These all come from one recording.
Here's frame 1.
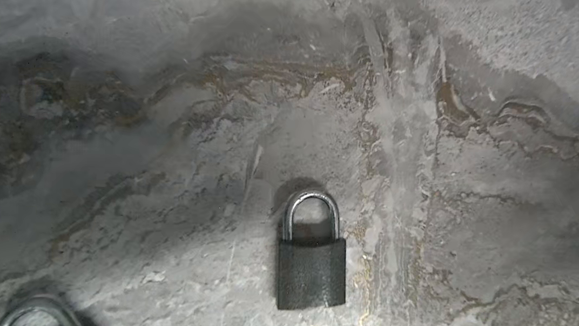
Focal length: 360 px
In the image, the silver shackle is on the left.
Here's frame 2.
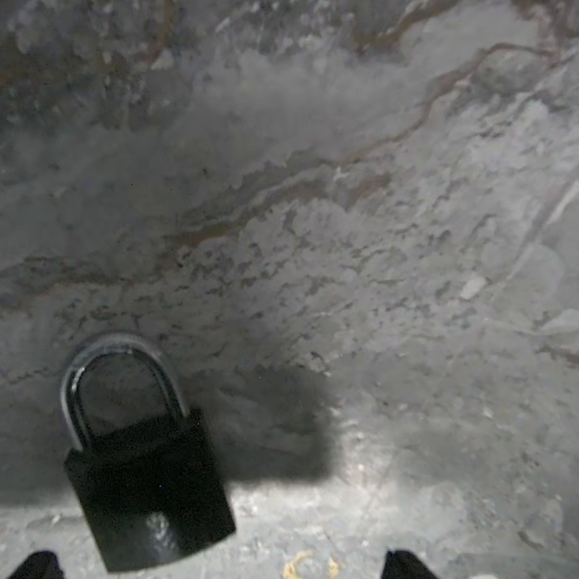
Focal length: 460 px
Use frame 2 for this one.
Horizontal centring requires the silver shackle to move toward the right.
